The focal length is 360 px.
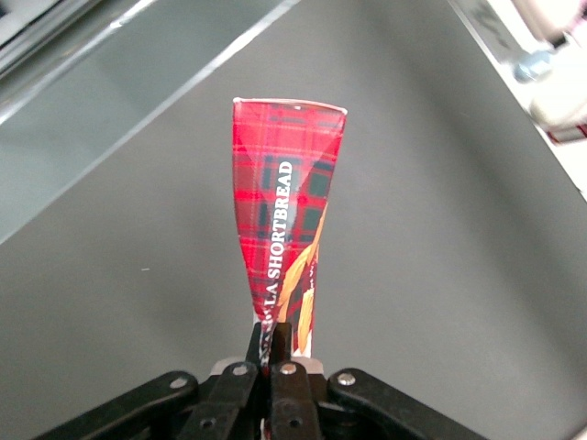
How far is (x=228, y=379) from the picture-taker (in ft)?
0.367

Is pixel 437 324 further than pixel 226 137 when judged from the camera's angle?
Yes

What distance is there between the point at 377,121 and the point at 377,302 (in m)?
0.315

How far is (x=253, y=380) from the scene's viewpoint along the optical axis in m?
0.111

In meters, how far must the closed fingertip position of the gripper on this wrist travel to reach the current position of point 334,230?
0.457

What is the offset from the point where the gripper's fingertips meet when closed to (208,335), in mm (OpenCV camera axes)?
(-138, 137, 447)

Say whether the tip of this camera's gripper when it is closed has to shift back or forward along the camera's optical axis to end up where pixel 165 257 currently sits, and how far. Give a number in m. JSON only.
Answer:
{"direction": "forward", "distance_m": 0.429}

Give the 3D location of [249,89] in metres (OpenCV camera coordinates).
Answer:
(-0.075, -0.221, 0.578)

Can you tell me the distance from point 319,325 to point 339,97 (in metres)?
0.393

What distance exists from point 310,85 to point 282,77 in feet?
0.159

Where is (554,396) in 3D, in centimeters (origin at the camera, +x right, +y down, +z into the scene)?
(49.7, 33.1, 68.2)

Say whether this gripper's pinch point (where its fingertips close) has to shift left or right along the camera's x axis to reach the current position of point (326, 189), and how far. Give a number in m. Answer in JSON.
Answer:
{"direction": "right", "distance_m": 0.024}

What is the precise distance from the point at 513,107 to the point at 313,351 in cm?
55.6

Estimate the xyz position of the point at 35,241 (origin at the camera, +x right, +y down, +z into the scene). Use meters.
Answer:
(-0.423, 0.027, 0.574)

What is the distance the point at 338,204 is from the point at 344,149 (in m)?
0.093

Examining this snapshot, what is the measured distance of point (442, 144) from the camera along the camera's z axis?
615 millimetres

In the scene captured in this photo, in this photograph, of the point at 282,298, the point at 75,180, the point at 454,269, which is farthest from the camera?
the point at 454,269

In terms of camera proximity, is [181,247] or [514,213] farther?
[514,213]

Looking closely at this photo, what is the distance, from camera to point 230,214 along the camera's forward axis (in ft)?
1.951

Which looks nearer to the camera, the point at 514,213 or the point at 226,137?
the point at 226,137

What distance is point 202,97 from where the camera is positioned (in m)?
0.573

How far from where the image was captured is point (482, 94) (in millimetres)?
614

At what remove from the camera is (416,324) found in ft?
2.106

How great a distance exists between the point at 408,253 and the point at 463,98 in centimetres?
28.4

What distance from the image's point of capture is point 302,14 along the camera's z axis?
0.575 meters

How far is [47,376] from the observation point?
23.46 inches

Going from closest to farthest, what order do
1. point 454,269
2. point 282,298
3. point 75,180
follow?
point 282,298 → point 75,180 → point 454,269
